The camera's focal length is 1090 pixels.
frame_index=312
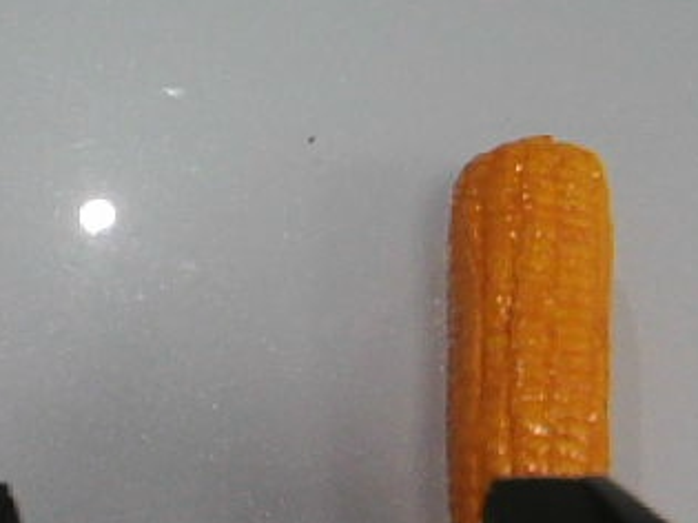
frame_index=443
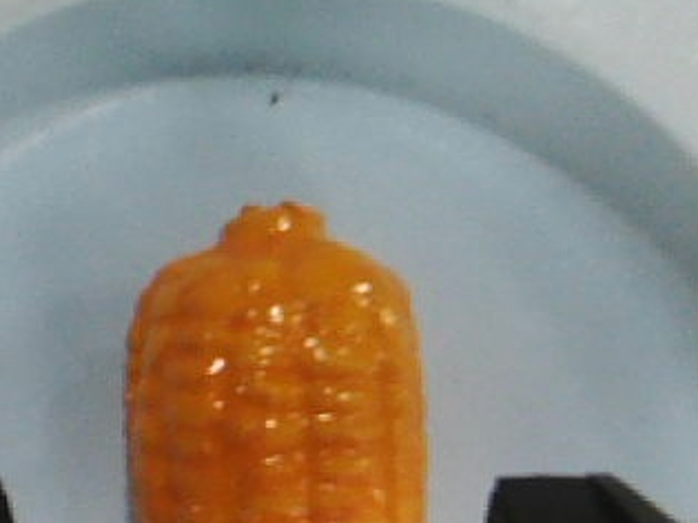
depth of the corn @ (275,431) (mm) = 149
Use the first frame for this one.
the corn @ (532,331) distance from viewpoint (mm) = 287
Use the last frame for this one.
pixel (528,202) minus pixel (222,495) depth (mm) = 42
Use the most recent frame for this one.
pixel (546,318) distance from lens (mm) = 191
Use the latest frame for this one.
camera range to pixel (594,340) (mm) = 191
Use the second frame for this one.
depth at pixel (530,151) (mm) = 192
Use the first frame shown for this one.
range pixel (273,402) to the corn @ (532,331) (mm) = 80
